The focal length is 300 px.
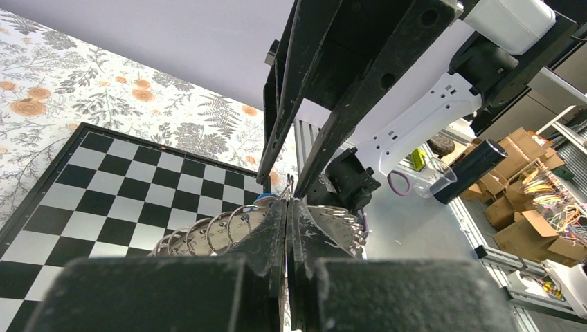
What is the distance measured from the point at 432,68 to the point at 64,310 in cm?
83.6

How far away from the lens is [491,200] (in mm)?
3280

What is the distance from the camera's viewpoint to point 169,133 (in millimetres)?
552

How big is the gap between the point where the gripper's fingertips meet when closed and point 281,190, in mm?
440

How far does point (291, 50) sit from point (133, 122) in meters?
0.476

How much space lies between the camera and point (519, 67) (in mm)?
389

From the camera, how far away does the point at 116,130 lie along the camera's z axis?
498mm

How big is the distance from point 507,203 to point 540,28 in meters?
3.259

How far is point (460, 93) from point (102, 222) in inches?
20.31

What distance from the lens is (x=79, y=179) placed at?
0.389m

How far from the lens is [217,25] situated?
641 millimetres

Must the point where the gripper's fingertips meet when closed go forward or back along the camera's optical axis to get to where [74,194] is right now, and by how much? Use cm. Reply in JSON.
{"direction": "forward", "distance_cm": 22.3}

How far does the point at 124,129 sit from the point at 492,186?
371.0 centimetres

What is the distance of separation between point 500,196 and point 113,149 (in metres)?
3.714

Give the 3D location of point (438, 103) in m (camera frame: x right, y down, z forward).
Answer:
(0.218, -0.100, 0.450)

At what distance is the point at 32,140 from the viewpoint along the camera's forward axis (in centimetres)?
41.7

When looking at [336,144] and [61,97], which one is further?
[61,97]

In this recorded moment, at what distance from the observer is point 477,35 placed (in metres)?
0.421

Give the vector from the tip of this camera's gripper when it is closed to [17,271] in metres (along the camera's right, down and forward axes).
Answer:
(-0.274, 0.083, 0.145)

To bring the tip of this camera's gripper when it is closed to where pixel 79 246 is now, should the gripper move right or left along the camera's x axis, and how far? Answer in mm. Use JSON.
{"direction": "left", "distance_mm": 243}

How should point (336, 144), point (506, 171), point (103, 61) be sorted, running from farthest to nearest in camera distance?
point (506, 171), point (103, 61), point (336, 144)

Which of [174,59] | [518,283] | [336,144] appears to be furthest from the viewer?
[518,283]

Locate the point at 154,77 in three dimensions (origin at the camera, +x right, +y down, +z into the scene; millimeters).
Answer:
(-307, -199, 644)

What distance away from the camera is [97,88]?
0.544 metres

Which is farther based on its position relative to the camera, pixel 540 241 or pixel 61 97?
pixel 540 241

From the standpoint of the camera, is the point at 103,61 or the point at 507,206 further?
the point at 507,206

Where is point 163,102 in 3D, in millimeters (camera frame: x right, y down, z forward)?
(-268, -137, 604)
